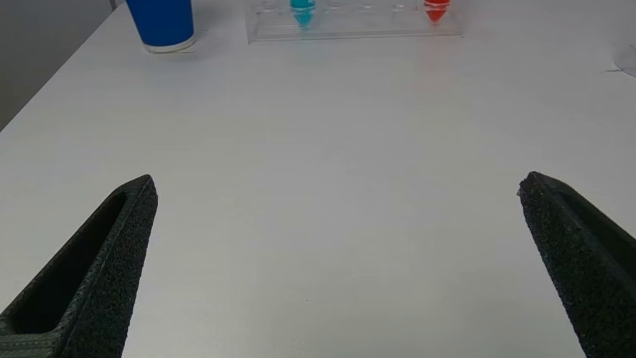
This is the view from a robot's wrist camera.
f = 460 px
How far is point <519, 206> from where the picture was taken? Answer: 299 mm
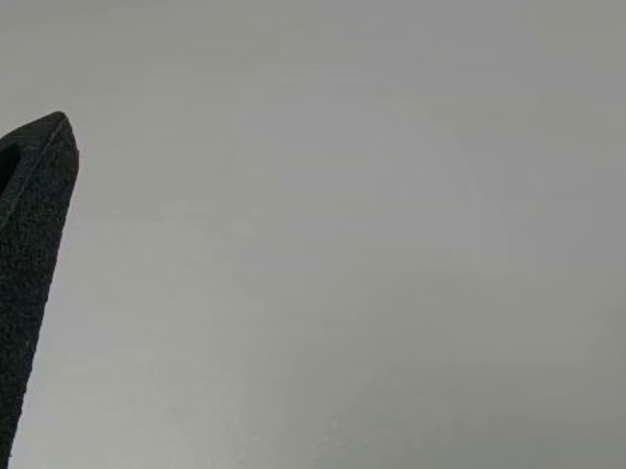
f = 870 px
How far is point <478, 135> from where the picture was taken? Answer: 313 mm
